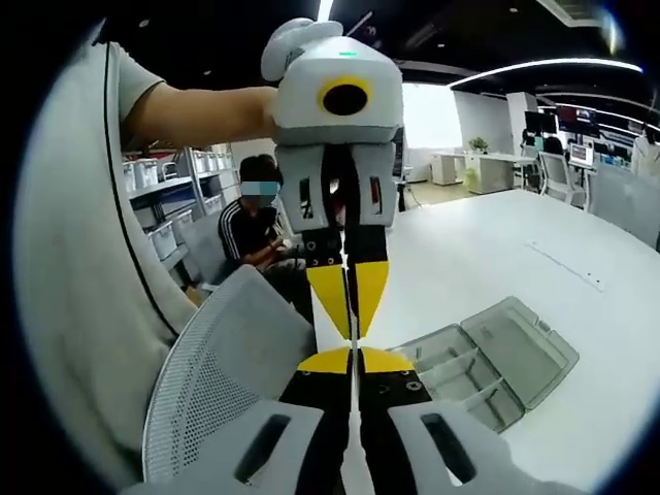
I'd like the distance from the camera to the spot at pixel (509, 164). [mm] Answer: 3068 millimeters
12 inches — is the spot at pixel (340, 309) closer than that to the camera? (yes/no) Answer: yes
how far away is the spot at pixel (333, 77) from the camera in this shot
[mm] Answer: 78 millimeters
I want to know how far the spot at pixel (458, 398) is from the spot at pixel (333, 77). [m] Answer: 0.320 meters
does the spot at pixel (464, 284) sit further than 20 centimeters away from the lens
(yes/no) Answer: yes
